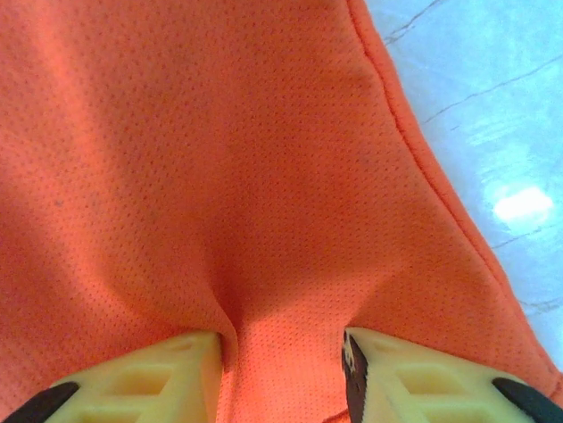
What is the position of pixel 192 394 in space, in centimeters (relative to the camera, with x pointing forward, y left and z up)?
(6.7, 1.7, -3.5)

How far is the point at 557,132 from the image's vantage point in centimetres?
6.6

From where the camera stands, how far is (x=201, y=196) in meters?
0.079

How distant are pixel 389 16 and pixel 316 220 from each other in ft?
0.144

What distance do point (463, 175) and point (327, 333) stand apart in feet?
0.161

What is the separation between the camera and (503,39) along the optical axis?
2.46 inches

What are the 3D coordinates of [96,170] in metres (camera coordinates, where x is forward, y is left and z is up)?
(0.073, 0.039, 0.009)

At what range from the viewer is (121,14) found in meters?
0.064

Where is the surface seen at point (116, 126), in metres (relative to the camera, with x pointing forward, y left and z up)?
(0.070, 0.033, 0.017)

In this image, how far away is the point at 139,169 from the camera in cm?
7.3

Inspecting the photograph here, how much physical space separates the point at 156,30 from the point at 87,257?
0.051 meters

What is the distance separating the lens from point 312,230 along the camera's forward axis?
0.083 m

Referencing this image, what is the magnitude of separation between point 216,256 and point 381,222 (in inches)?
1.57

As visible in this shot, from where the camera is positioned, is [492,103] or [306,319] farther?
[306,319]

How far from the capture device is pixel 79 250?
80 millimetres

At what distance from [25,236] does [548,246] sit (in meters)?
0.117

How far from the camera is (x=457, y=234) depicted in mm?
76

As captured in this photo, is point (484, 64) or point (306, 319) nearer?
point (484, 64)

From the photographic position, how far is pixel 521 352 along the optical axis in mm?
80

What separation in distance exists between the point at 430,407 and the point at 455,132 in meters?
0.051
